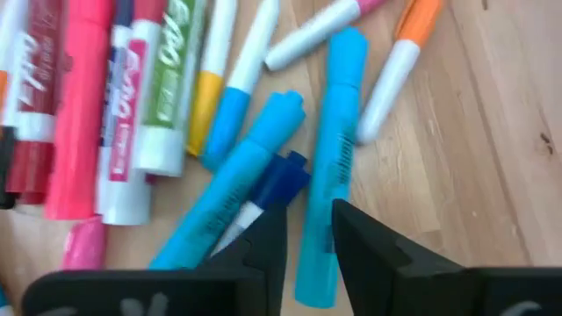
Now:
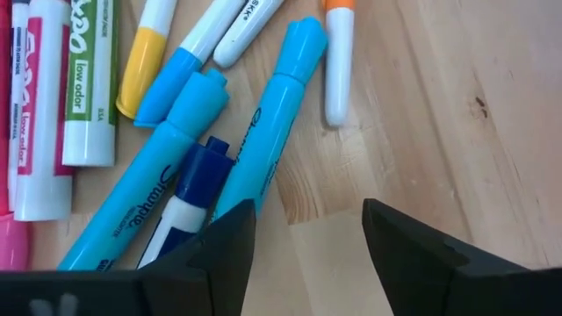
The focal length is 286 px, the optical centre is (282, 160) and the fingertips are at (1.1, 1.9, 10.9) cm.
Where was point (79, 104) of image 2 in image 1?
[165, 111]
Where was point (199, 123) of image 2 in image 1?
[278, 140]
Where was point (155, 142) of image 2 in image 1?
[238, 158]
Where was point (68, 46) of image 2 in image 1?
[158, 58]
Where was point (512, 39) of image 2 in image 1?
out of view
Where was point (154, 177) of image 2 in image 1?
[233, 188]
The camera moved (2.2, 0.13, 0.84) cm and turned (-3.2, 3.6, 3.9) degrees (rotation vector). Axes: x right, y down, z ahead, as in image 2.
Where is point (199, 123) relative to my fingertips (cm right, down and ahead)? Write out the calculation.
Match in image 1: (278, 140)
Lens distortion: small
Without the rotation = (278, 140) rotated by (3.2, -3.6, -3.9) degrees = (258, 125)
Parallax in x = 258 - 199 = 59 px
Pixels from centre = 258 - 282 = -24 px
Depth = (focal length · move right - pixels from centre · move ahead) / parallax = (286 · 2.2 - (-24) · 0.84) / 59 = (629.2 - (-20.16)) / 59 = 649.36 / 59 = 11.0 cm
Right of the camera = (x - centre x) · depth / focal length = (199 - 282) · 11.0 / 286 = -3.2 cm
Down from the camera = (y - centre y) · depth / focal length = (123 - 160) · 11.0 / 286 = -1.4 cm
From the fingertips = (right, down, depth) - fingertips = (-3.2, -1.4, 11.0) - (1.1, 1.9, 10.9) = (-4.3, -3.3, 0.1) cm
Between the fingers? no
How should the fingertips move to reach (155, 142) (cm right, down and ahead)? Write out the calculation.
Match in image 1: (238, 158)
Lens distortion: small
Without the rotation = (238, 158) rotated by (3.2, -3.6, -3.9) degrees = (219, 146)
Parallax in x = 219 - 155 = 64 px
Pixels from centre = 219 - 282 = -63 px
Depth = (focal length · move right - pixels from centre · move ahead) / parallax = (286 · 2.2 - (-63) · 0.84) / 64 = (629.2 - (-52.92)) / 64 = 682.12 / 64 = 10.7 cm
Right of the camera = (x - centre x) · depth / focal length = (155 - 282) · 10.7 / 286 = -4.8 cm
Down from the camera = (y - centre y) · depth / focal length = (142 - 160) · 10.7 / 286 = -0.7 cm
From the fingertips = (right, down, depth) - fingertips = (-4.8, -0.7, 10.7) - (1.1, 1.9, 10.9) = (-5.9, -2.6, -0.2) cm
Between the fingers? no
